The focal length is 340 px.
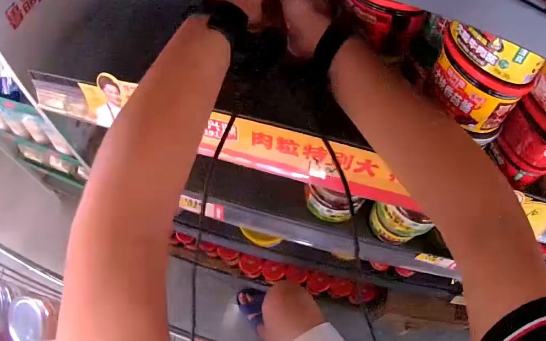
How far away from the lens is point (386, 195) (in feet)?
1.228

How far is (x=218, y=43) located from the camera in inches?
11.32

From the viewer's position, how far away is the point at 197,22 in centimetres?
27.7

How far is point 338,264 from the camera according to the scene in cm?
84.8

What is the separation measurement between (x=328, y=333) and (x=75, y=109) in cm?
64.2

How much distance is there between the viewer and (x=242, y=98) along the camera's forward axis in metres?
0.337

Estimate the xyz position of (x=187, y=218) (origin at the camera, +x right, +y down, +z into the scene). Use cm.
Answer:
(-22.9, 13.0, 89.0)

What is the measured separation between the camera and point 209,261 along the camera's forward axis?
3.297 ft

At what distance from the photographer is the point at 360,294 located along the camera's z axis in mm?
882

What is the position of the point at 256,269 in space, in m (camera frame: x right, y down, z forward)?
(-0.048, 0.288, 0.960)

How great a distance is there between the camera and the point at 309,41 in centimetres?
32.2

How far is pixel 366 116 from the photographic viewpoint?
0.315 meters

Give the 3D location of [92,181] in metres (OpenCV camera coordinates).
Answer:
(-0.117, 0.008, 0.198)
